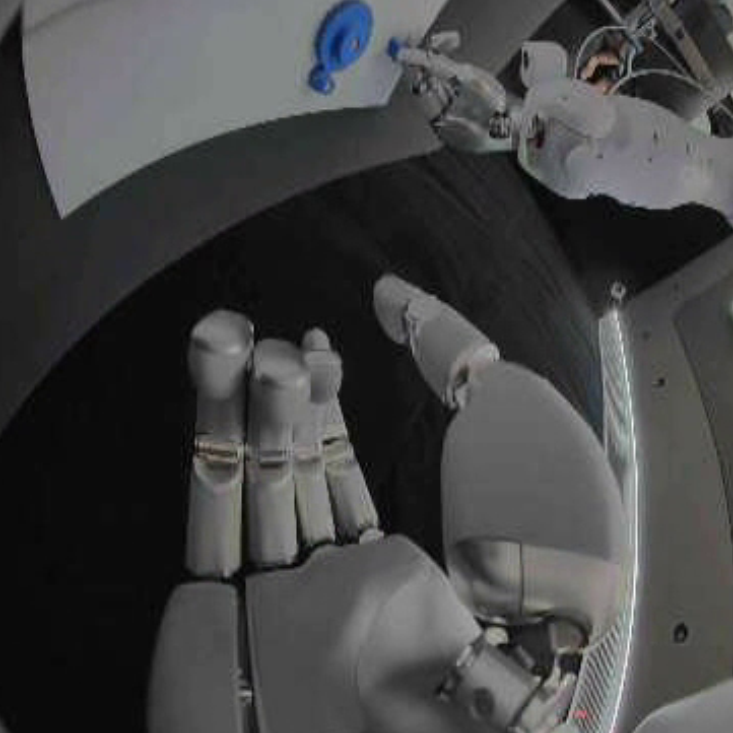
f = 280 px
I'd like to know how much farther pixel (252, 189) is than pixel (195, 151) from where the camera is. 99 mm.
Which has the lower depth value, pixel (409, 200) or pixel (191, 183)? Pixel (191, 183).
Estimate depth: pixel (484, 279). 1145 mm.
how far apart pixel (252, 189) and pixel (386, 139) 274 mm.
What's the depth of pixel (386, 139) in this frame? 424 mm.
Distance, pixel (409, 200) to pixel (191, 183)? 972 mm.
